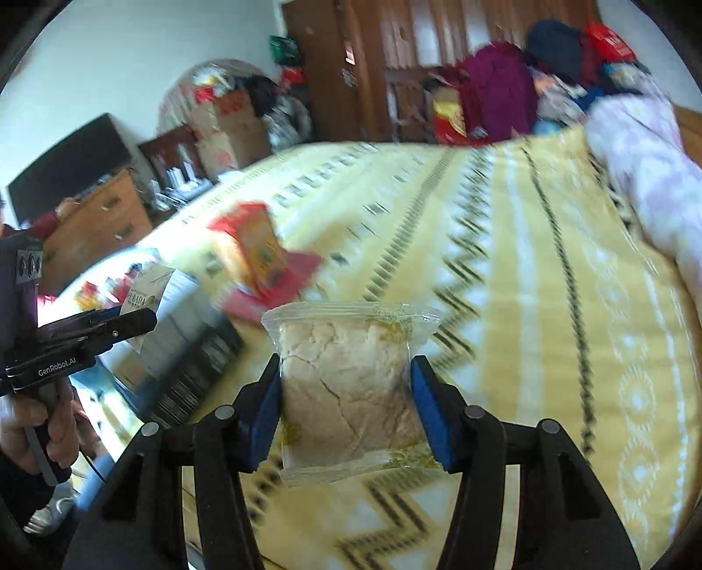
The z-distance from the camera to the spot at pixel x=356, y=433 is 102 millimeters.
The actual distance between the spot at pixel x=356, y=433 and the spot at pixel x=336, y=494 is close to 181 millimeters.
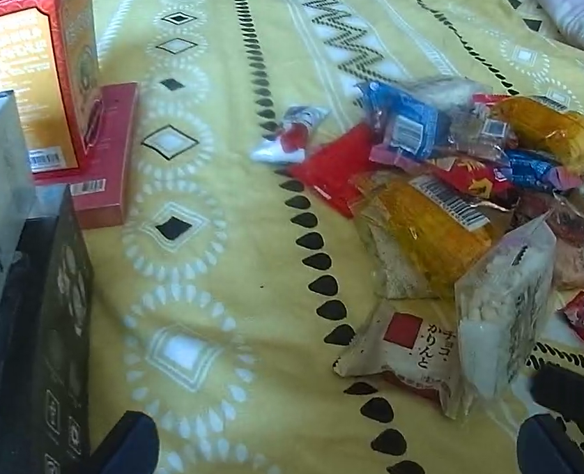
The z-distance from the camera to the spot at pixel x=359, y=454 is 186 millimeters.
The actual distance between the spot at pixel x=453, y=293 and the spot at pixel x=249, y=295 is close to 123 millimeters.
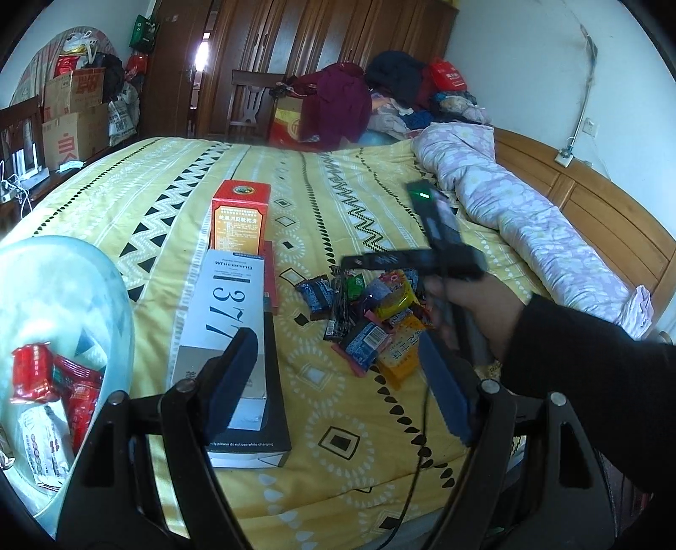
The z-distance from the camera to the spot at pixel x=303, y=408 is 267 millimeters.
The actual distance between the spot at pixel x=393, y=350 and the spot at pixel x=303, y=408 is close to 153 millimeters.
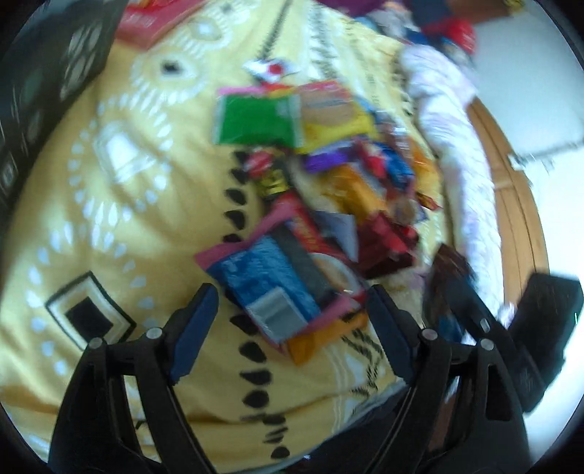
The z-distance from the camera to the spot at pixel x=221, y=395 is 93 millimeters.
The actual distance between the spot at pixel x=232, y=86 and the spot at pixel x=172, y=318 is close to 193 millimeters.
